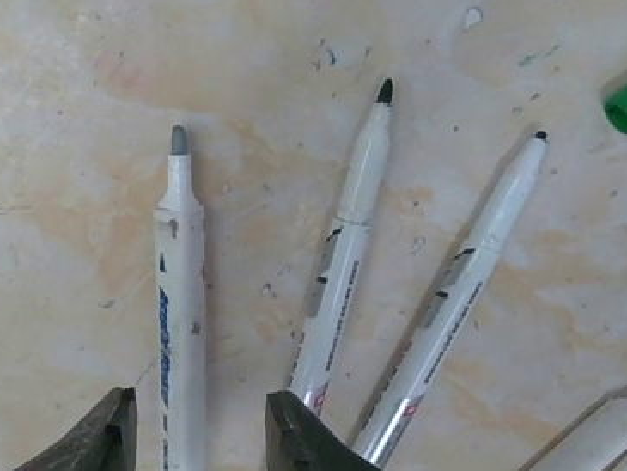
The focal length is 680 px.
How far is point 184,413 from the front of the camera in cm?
17.9

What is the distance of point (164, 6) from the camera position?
160 millimetres

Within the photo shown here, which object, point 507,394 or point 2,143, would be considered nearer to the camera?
point 2,143

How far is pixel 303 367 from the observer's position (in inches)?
7.04

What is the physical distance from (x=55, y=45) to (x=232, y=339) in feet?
0.29

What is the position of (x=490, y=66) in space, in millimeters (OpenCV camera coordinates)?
(43, -41, 177)

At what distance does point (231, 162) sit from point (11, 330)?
0.245 ft

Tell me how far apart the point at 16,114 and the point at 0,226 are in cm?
2.9

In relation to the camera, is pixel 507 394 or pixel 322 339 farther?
pixel 507 394

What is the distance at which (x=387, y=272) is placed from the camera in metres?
0.18

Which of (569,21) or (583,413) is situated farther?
(583,413)

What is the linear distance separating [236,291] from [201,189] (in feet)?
0.09

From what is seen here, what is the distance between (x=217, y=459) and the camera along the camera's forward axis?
7.51 inches

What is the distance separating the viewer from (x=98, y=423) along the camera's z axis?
0.11m

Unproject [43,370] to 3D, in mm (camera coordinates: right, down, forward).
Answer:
(-74, 37, 176)

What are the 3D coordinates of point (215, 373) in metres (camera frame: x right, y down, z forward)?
(-0.027, 0.039, 0.184)

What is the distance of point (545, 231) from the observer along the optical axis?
0.622ft

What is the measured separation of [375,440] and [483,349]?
0.131 feet

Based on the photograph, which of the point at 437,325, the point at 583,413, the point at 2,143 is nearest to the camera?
the point at 2,143

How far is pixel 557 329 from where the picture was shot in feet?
0.65

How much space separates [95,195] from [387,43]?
81mm

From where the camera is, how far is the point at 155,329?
178 mm

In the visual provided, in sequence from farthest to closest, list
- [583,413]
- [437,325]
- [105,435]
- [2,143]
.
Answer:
1. [583,413]
2. [437,325]
3. [2,143]
4. [105,435]
